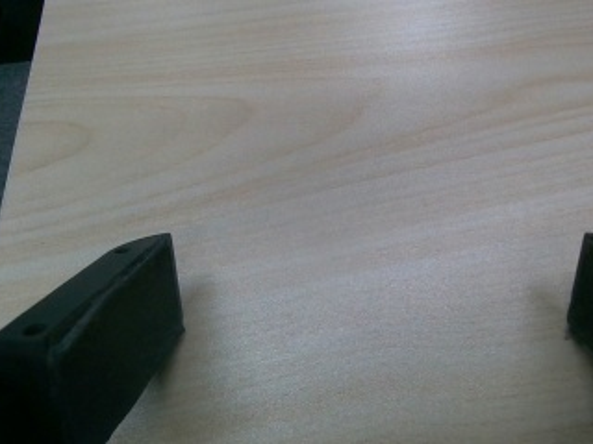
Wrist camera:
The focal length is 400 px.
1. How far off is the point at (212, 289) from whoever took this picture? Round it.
Approximately 0.10m.
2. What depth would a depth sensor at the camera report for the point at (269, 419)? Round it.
Approximately 0.09m.
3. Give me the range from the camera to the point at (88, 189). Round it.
Approximately 0.12m.
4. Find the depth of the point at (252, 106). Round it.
Approximately 0.13m.
